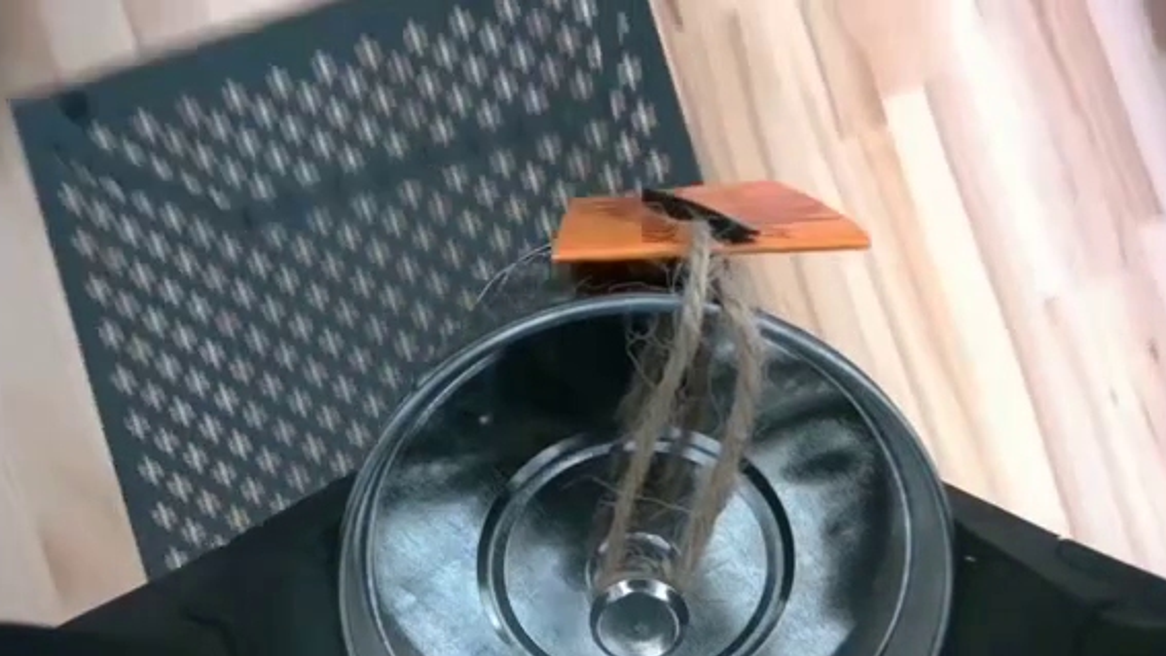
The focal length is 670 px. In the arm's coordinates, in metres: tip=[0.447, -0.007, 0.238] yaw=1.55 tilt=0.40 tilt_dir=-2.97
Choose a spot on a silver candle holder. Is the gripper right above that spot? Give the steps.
Silver candle holder: at (646, 539)
Spot straight below the gripper: (620, 487)
Offset right in the picture: about 0.003 m
Offset up in the picture: about -0.003 m
Picture right, in the arm's axes = (cos(yaw), sin(yaw)) = (cos(1.55), sin(1.55)) = (0.021, 1.000)
Picture up, in the arm's axes = (-sin(yaw), cos(yaw)) = (-1.000, 0.021)
Move = offset right * picture right + offset up * picture up = 0.003 * (0.021, 1.000) + (-0.003) * (-1.000, 0.021) = (0.003, 0.003) m
Goal = tip + move = (0.447, -0.007) + (0.003, 0.003) = (0.450, -0.004) m
Length of the move = sqrt(0.003^2 + 0.003^2) = 0.004 m
Lined up (within 0.02 m)? 0.004 < 0.02, so yes
